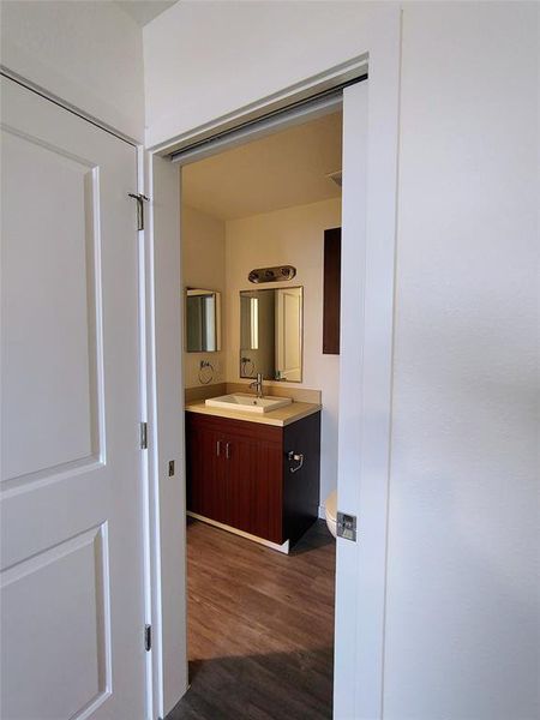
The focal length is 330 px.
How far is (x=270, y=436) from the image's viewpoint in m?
2.19

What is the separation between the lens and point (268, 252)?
287 cm

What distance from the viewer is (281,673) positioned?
143 cm

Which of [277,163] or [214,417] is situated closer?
[277,163]

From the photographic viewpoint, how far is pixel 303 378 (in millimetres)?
2750

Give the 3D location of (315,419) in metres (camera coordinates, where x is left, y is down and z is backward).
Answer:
(-0.35, 0.46, -2.59)

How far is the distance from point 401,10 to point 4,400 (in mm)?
1245

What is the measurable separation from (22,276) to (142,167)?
1.83 ft

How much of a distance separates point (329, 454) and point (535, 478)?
6.81ft

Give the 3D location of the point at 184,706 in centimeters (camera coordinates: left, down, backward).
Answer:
(33, 134, -129)

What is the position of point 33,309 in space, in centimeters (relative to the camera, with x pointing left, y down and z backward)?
(62, -13, -87)

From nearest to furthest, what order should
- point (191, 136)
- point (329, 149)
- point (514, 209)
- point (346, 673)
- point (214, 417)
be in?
point (514, 209)
point (346, 673)
point (191, 136)
point (329, 149)
point (214, 417)

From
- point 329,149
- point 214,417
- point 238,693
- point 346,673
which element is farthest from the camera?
point 214,417

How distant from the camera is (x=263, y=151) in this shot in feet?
6.15

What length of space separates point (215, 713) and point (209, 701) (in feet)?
0.18

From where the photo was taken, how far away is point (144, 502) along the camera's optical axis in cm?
119

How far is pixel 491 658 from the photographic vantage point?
0.68 meters

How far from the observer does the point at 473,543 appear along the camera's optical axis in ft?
2.23

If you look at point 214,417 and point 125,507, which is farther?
point 214,417

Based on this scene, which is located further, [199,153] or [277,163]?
[277,163]

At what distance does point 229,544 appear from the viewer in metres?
2.38

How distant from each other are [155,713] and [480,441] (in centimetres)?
153

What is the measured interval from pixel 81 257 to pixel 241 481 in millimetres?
1830
